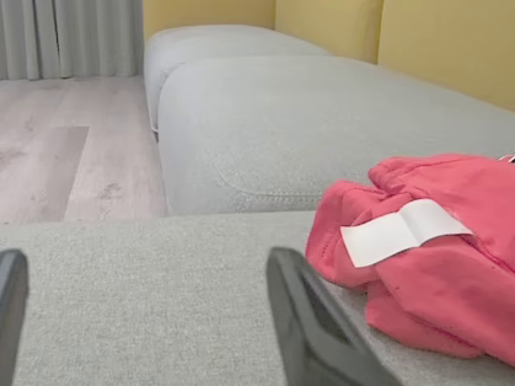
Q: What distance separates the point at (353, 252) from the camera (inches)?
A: 12.8 inches
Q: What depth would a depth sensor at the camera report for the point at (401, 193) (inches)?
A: 14.2 inches
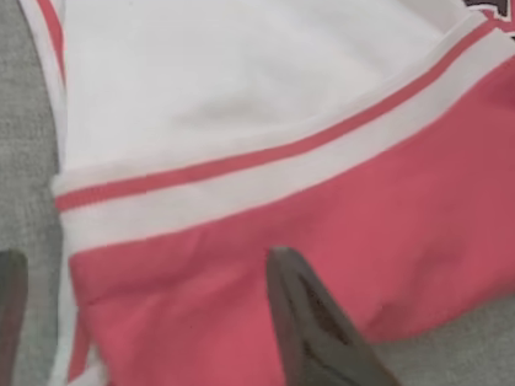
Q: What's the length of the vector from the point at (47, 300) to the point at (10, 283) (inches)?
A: 1.4 inches
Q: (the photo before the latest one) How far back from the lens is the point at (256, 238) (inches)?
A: 18.1 inches
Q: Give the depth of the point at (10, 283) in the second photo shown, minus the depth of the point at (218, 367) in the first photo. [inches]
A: -8.2 inches
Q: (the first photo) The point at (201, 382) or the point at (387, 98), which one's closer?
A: The point at (201, 382)
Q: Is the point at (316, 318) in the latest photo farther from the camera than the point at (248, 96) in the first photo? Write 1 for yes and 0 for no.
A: 0
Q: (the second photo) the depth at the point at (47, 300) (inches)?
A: 4.8 inches
